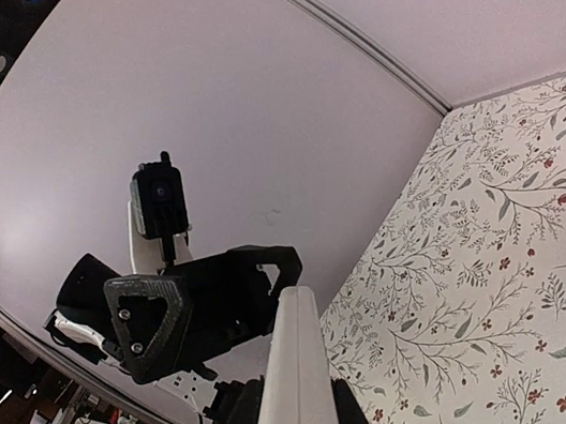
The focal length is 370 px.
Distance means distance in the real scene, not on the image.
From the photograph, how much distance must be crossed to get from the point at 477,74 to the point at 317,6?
39.1 centimetres

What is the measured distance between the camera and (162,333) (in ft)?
0.547

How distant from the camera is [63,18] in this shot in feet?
2.245

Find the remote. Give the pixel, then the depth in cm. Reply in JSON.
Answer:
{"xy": [297, 369], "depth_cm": 8.2}

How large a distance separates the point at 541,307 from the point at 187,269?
0.333m

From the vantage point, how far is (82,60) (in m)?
0.701

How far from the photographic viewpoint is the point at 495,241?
1.362ft

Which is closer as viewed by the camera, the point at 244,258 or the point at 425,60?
the point at 244,258

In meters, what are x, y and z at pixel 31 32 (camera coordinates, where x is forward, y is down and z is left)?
(2.119, -1.365, 1.940)

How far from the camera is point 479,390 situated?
0.305 m

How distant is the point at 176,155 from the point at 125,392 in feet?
1.887

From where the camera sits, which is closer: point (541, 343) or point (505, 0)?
point (541, 343)

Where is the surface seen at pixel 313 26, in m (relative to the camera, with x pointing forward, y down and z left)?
(0.778, -0.434, -0.069)

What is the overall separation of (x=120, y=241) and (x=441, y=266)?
629mm

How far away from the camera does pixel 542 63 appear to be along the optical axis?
477mm

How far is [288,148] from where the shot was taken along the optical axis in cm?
78.3

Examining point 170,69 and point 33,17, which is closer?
point 170,69

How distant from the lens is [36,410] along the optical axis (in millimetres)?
3381
